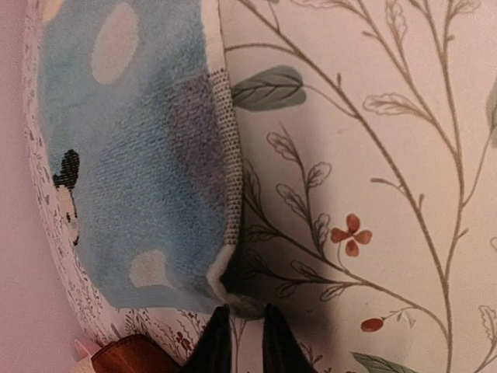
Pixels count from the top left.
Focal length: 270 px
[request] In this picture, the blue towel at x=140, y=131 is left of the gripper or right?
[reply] Left
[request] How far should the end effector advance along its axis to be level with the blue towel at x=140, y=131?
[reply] 4.1 cm
